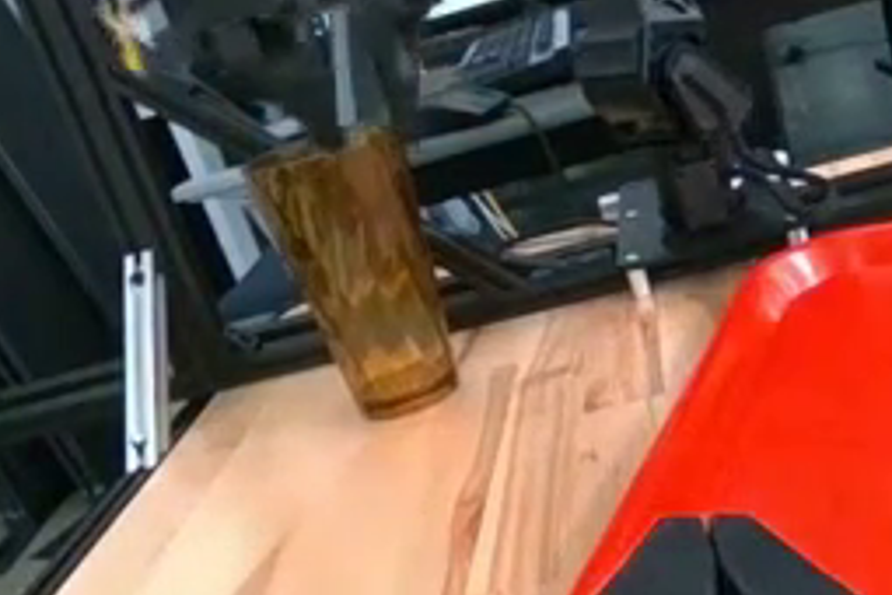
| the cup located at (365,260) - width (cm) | 7.2 |
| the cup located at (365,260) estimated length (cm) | 15.6 |
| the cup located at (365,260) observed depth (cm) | 64.5 |
